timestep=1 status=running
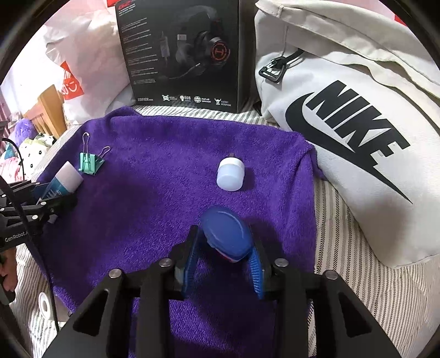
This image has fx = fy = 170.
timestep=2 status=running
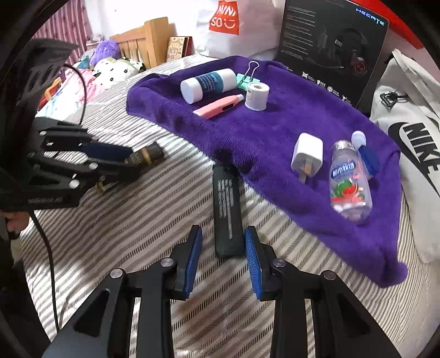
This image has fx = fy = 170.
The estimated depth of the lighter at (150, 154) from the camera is 15 cm.
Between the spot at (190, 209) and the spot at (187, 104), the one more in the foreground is the spot at (190, 209).
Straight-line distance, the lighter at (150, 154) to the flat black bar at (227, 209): 9 cm.
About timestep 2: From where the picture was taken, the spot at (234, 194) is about 13 cm away.
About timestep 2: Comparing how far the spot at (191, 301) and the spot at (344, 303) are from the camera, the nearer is the spot at (344, 303).
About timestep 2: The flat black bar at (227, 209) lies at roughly 13 cm from the camera.
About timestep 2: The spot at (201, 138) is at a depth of 15 cm.
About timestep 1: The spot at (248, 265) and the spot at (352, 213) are 11 cm apart.
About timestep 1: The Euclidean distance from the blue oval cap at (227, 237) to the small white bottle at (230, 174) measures 6 cm.
